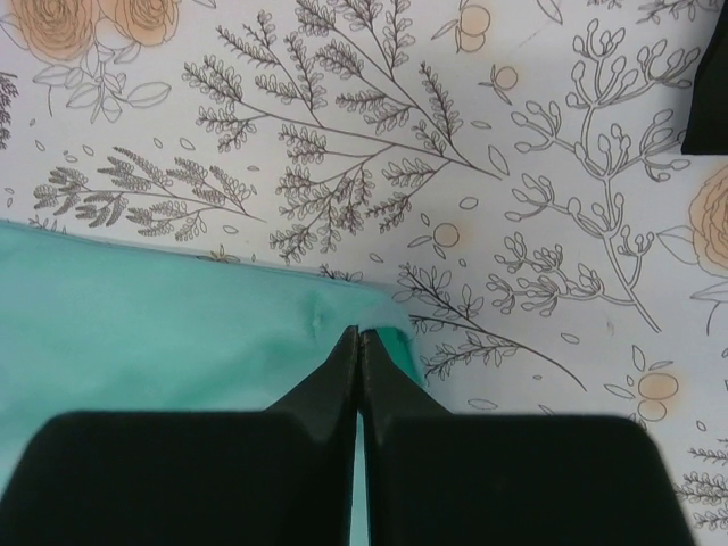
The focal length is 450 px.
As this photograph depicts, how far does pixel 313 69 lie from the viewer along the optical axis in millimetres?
155

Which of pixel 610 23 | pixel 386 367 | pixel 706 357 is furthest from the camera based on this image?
pixel 706 357

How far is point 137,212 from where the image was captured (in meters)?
0.19

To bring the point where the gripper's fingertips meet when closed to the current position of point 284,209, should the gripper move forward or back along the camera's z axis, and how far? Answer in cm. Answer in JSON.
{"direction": "forward", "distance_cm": 2.4}

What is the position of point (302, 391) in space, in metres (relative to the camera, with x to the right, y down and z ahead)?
(-0.012, 0.023, 0.090)

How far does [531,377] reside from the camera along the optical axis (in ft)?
0.56

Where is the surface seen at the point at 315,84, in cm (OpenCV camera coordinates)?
(-1.7, -6.8, 15.6)

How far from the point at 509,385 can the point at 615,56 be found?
11.7 centimetres

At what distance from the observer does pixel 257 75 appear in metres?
0.16

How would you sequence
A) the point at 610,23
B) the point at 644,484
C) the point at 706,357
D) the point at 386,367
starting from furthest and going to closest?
the point at 706,357
the point at 610,23
the point at 386,367
the point at 644,484

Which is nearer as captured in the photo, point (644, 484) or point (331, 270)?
point (644, 484)

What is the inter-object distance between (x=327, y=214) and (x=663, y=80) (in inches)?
4.56

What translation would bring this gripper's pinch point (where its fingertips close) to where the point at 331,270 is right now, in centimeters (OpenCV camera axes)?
(-1.1, -2.2, 2.6)

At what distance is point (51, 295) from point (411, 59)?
190 millimetres

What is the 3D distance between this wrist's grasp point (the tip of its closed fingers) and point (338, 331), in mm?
30

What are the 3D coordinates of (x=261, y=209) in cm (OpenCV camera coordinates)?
(-4.1, -2.7, 17.5)

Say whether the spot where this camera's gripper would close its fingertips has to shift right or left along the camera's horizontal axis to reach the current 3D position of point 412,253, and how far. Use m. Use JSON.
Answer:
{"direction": "right", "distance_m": 0.019}

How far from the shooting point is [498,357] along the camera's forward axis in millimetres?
170

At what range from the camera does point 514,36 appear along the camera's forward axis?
0.14 m

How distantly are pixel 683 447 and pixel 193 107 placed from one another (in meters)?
0.22

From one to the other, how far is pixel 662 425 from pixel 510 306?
0.07m

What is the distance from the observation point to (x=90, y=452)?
0.03 metres

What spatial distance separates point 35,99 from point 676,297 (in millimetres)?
258

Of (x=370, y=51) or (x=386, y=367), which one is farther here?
(x=370, y=51)

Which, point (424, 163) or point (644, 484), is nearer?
point (644, 484)

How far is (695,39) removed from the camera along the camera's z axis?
12.8 cm

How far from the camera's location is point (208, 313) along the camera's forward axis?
192mm
